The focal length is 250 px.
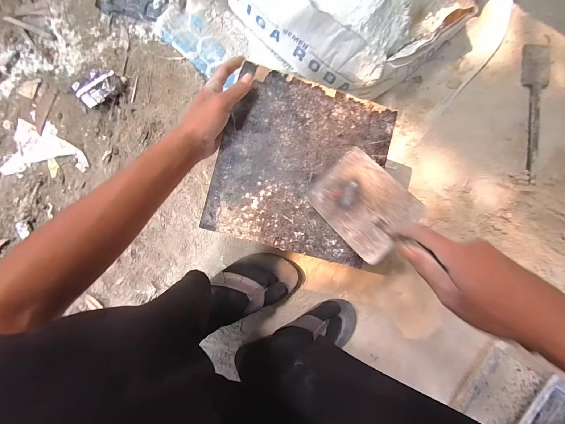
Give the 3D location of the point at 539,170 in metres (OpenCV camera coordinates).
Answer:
(0.586, -0.096, 0.565)

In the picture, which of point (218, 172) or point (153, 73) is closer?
point (218, 172)

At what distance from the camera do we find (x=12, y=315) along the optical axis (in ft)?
0.68

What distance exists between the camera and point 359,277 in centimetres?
55.2

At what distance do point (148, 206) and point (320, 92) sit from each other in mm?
283

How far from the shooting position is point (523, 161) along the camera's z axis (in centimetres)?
55.7

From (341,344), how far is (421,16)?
2.292 ft

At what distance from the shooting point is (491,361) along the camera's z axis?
0.57 meters

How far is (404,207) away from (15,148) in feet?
2.32

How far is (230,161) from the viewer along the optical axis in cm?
34.8

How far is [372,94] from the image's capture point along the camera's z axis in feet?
1.65

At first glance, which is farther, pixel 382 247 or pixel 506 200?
pixel 506 200

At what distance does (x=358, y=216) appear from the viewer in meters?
0.35

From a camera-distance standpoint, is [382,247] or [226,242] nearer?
[382,247]

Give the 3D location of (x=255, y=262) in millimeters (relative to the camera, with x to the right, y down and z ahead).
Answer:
(-54, 103, 505)

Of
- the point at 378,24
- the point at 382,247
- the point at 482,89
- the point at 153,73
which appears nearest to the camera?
the point at 382,247

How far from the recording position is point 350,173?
0.35 metres

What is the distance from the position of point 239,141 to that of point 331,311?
0.38 meters

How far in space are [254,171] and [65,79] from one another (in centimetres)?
45.0

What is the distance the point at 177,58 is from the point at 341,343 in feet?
2.23

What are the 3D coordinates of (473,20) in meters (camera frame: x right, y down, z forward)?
(0.426, -0.428, 0.552)

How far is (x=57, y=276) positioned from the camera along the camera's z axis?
0.23m

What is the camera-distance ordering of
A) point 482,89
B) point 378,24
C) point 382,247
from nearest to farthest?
point 382,247, point 378,24, point 482,89
